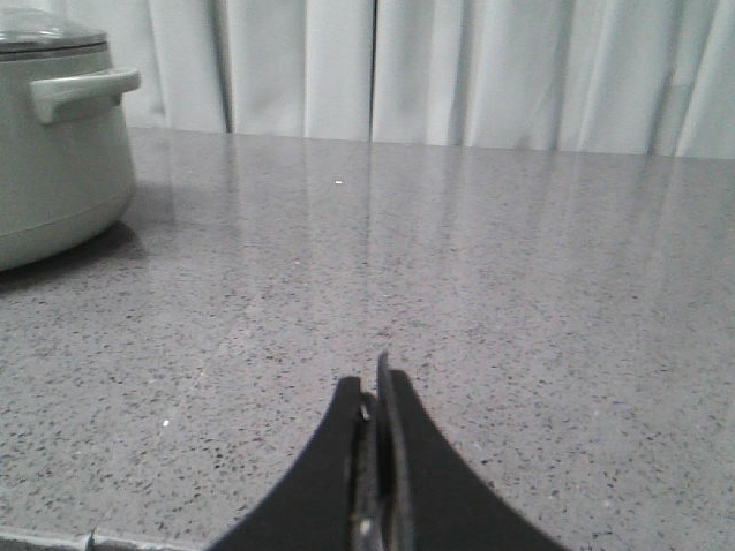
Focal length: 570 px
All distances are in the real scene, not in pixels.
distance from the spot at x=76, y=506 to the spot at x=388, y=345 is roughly 0.159 metres
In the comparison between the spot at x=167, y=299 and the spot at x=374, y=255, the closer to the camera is the spot at x=167, y=299.
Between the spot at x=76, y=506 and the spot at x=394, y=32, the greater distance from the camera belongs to the spot at x=394, y=32.
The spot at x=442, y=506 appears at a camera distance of 0.070 metres.
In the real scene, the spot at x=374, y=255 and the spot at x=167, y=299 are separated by 0.147 metres, point to point.
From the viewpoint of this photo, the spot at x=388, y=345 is 0.306 metres away.
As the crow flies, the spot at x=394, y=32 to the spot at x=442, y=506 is 0.702 metres.
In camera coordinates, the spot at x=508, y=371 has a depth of 0.287 metres.
